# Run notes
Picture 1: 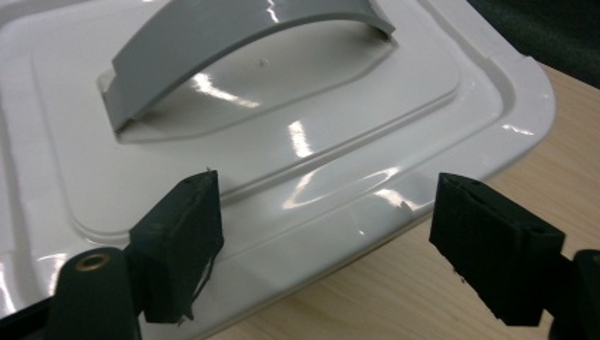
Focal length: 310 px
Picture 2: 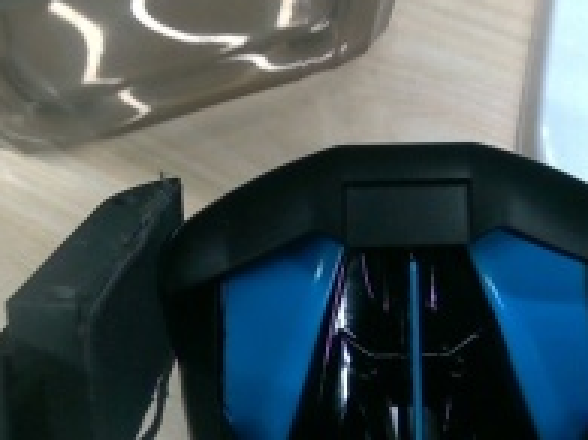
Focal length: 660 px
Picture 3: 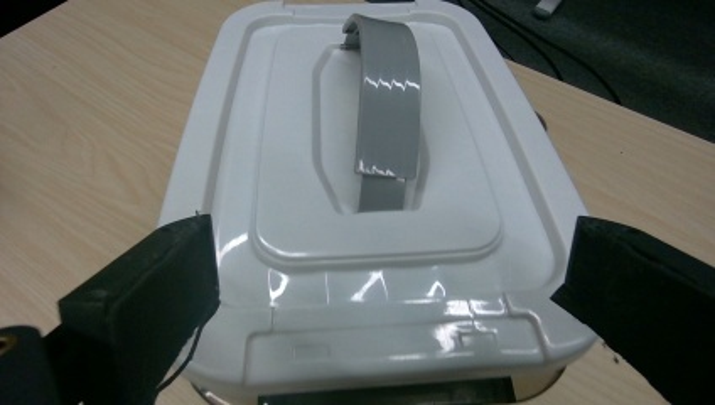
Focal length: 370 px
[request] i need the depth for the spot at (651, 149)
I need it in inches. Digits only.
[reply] 14.2
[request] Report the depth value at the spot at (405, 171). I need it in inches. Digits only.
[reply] 7.0
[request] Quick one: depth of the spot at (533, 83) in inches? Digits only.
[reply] 15.8
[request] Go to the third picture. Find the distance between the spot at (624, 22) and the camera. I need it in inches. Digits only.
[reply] 55.6
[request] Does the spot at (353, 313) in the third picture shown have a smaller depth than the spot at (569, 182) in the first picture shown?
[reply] Yes
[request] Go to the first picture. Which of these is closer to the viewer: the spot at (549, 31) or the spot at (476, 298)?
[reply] spot at (476, 298)
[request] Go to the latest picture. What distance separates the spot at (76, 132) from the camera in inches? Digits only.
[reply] 14.1
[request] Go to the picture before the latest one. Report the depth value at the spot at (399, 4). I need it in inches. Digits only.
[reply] 7.8
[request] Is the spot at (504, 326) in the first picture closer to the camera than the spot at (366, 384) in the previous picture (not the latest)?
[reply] No
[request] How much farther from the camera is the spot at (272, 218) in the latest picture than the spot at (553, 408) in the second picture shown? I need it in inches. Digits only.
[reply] 3.7
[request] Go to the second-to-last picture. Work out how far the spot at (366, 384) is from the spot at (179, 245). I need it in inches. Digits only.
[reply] 1.1
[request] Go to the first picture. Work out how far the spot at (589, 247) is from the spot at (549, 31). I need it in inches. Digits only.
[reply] 57.4
